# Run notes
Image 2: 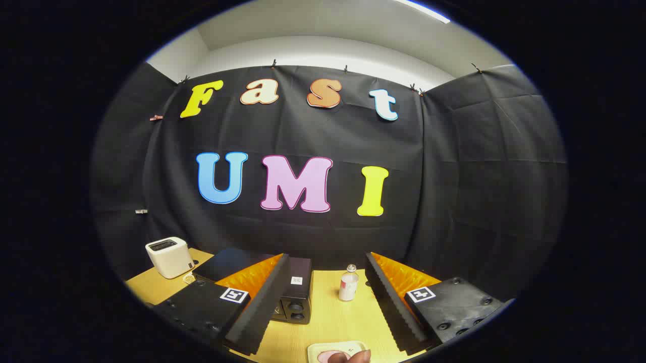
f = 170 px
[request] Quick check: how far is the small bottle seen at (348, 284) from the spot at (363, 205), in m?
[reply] roughly 0.462 meters
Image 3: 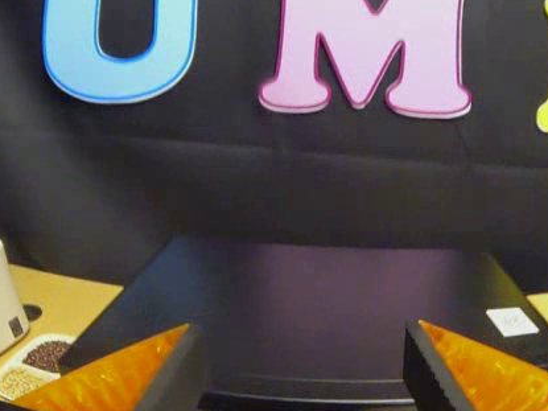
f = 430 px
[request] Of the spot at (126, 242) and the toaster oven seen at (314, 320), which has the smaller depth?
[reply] the toaster oven seen at (314, 320)
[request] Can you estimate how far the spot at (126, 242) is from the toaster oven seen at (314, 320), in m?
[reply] roughly 0.498 meters
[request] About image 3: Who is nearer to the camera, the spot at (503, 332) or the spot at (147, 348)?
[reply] the spot at (147, 348)
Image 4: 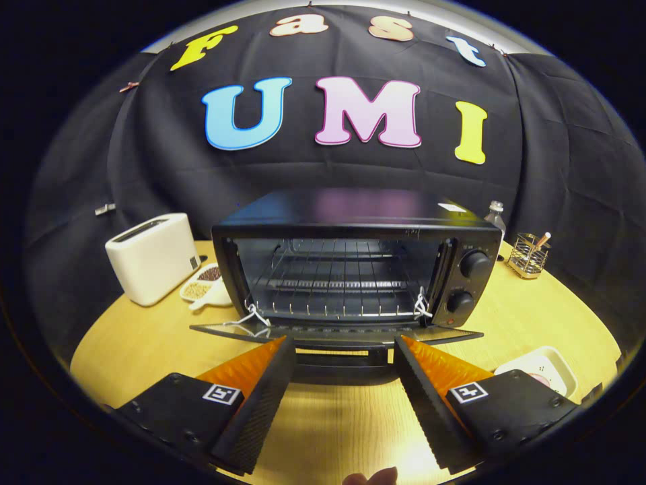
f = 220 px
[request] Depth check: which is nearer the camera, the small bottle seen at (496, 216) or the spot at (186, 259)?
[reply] the small bottle seen at (496, 216)
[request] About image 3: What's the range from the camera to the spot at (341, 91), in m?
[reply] roughly 0.627 meters
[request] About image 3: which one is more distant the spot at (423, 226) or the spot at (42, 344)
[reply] the spot at (423, 226)
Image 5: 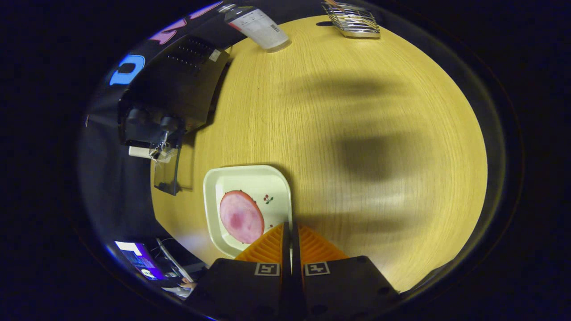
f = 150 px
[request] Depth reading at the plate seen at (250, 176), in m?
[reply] roughly 0.179 meters
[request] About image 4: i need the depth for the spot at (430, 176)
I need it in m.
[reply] roughly 0.646 meters
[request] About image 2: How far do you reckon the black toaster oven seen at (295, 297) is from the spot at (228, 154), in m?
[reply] roughly 0.770 meters
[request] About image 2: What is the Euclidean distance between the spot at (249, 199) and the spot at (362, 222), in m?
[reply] roughly 0.581 meters
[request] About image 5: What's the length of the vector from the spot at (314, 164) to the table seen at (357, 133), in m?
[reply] roughly 0.054 meters
